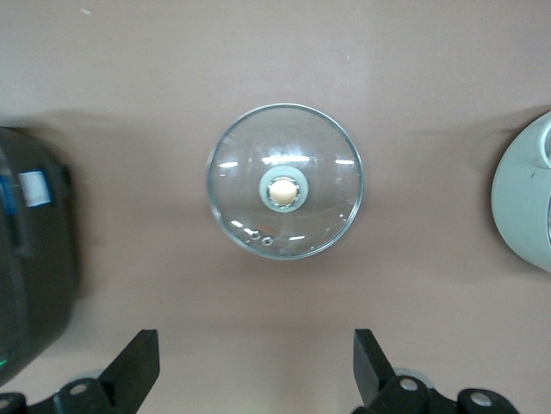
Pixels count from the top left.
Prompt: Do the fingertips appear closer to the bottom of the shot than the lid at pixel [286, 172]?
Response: Yes.

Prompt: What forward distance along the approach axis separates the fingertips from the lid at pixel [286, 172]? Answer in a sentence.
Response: Looking down the gripper's axis, the fingertips are behind the lid at pixel [286, 172] by 32.5 centimetres.

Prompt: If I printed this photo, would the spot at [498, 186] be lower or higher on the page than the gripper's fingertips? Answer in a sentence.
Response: The spot at [498, 186] is higher in the photo.

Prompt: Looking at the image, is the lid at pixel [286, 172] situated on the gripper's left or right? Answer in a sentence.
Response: The lateral correction needed for the lid at pixel [286, 172] is to the right.

